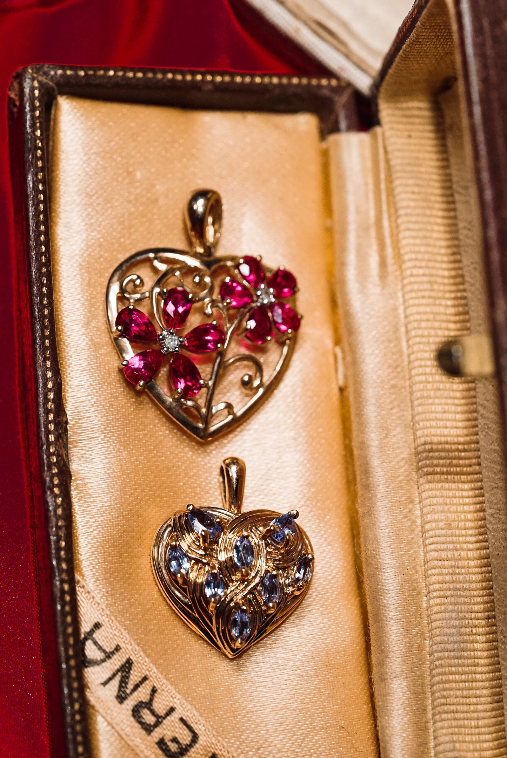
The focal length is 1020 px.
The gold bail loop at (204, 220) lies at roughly 12.2 centimetres from the camera.
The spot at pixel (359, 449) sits 12.2 centimetres from the camera.
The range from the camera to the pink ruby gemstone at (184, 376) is 11.7 centimetres.
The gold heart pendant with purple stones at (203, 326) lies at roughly 11.8 centimetres from the camera.
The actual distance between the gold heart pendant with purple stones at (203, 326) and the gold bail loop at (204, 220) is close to 1.3 centimetres.
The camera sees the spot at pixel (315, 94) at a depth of 13.1 centimetres.
